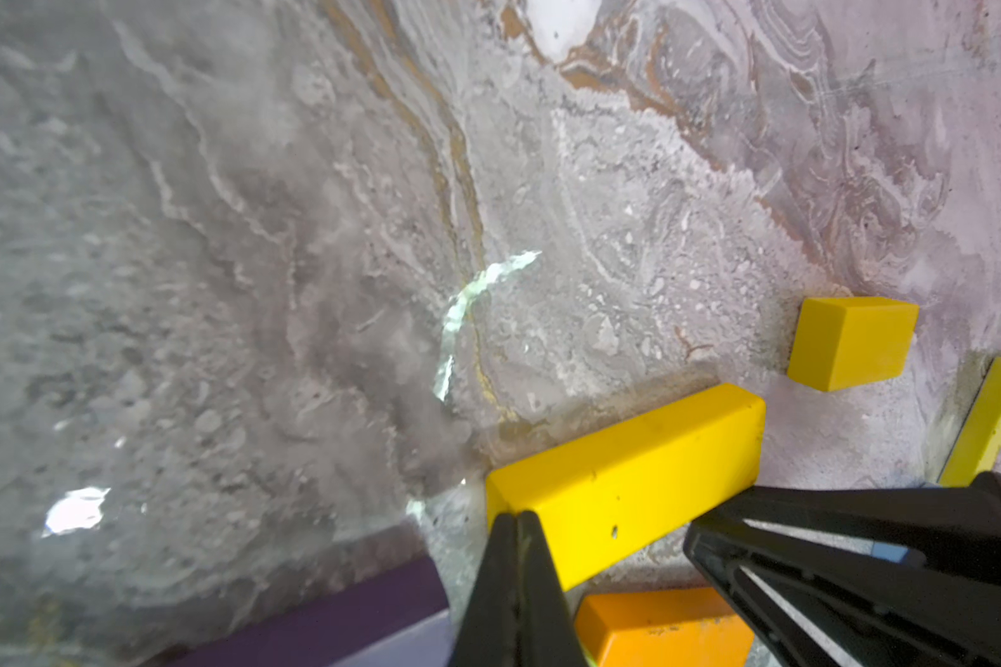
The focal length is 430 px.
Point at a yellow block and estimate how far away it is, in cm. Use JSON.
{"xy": [620, 484], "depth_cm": 10.8}
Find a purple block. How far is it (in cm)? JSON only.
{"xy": [316, 638], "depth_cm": 8.4}
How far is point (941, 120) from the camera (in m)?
0.183
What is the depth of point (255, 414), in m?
0.079
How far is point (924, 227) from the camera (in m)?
0.197
